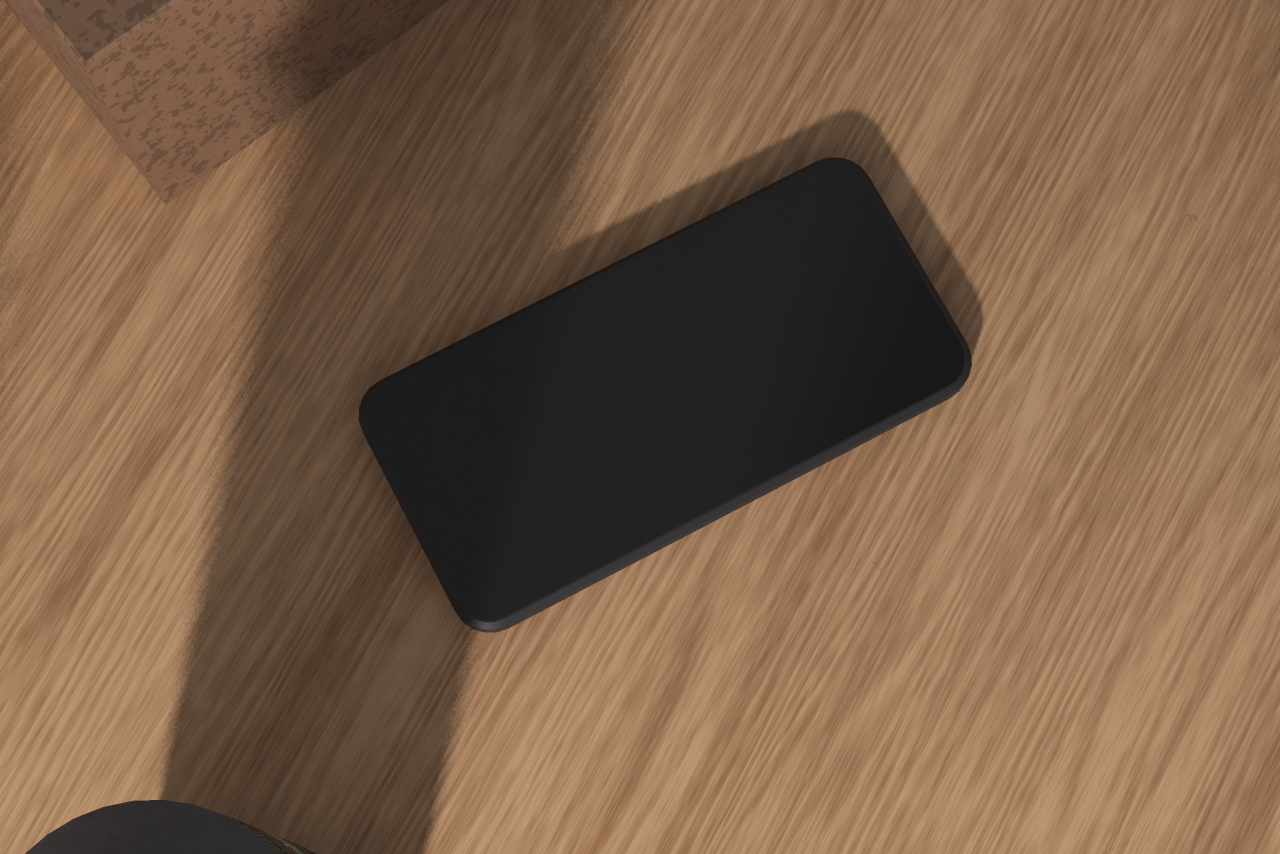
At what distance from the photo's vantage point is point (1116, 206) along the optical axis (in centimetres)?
56.4

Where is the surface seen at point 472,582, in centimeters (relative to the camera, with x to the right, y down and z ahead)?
(-4.0, 3.8, 53.0)

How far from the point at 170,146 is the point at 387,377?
0.252ft

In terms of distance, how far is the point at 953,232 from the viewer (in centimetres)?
56.2

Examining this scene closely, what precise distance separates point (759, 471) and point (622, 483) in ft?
0.110

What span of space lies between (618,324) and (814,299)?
0.162ft

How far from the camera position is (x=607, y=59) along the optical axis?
57.2cm

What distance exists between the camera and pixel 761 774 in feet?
1.732

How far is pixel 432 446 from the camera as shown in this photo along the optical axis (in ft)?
1.766

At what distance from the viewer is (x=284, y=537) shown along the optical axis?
1.774 ft

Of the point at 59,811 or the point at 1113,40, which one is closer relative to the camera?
the point at 59,811

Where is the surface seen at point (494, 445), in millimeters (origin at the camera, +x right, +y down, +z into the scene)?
(-36, 5, 538)

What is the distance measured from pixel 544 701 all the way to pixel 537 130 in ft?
0.483

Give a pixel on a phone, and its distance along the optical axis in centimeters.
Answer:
[662,393], 54.2 centimeters

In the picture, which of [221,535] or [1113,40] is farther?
[1113,40]

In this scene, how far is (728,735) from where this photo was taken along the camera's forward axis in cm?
53.0

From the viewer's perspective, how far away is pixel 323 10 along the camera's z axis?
53.0 centimetres
